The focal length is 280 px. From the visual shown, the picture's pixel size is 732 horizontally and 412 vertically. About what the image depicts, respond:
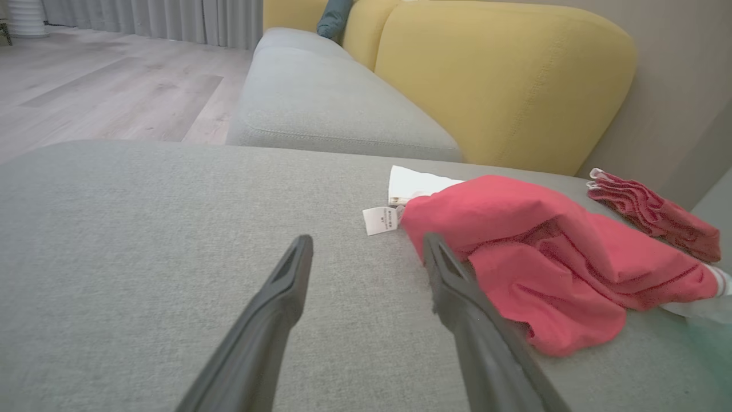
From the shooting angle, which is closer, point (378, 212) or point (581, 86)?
point (378, 212)

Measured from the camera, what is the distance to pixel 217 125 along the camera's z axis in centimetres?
133.2

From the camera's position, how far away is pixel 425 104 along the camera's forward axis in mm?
984

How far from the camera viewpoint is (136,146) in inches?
13.77

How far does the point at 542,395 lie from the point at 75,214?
0.333 meters

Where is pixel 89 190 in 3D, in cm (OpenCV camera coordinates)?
(-26.4, -2.6, 25.5)

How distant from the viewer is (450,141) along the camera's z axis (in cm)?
73.3

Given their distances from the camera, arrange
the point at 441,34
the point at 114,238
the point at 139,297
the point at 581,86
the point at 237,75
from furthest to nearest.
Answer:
the point at 237,75
the point at 441,34
the point at 581,86
the point at 114,238
the point at 139,297

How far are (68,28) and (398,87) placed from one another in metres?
3.604

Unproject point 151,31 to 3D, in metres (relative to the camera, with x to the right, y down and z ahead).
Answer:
(-2.261, -1.968, 2.813)

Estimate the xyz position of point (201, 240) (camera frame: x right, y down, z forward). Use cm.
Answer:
(-13.5, 1.8, 22.7)

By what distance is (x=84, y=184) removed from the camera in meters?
0.262

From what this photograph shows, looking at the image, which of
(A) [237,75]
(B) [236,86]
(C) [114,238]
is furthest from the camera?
(A) [237,75]

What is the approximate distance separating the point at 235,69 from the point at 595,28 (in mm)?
2518

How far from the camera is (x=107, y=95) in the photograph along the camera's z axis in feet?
4.532

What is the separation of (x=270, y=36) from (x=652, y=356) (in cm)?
216.2

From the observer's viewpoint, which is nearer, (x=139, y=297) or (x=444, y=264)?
(x=444, y=264)

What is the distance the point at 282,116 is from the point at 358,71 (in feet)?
2.356

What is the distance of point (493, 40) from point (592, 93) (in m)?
0.267

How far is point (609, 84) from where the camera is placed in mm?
609

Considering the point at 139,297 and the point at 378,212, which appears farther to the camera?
the point at 378,212

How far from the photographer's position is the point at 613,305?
0.753 feet

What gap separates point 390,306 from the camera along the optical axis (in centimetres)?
21.2
